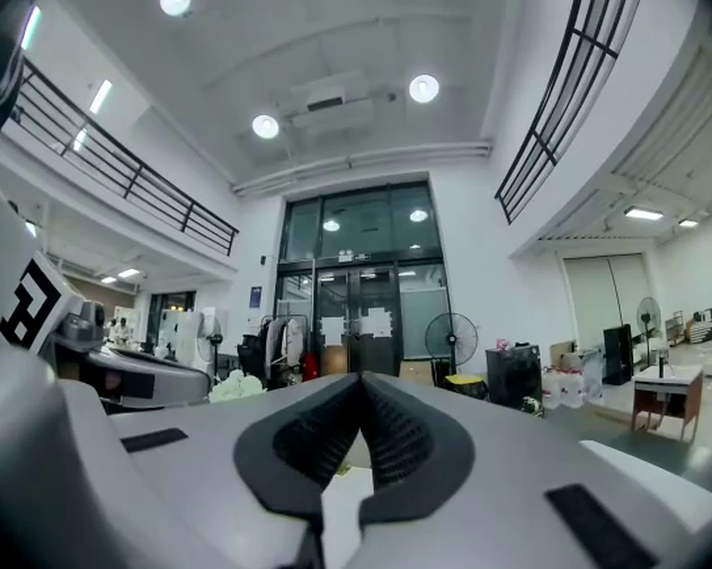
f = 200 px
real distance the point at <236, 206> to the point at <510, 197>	6.6 metres
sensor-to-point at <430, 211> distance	4.2 metres
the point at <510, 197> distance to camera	3.0 metres
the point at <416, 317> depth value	3.7 metres
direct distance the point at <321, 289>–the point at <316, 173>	2.8 metres
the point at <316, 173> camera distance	4.5 metres
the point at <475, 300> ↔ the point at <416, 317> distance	1.1 metres
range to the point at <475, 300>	3.2 metres
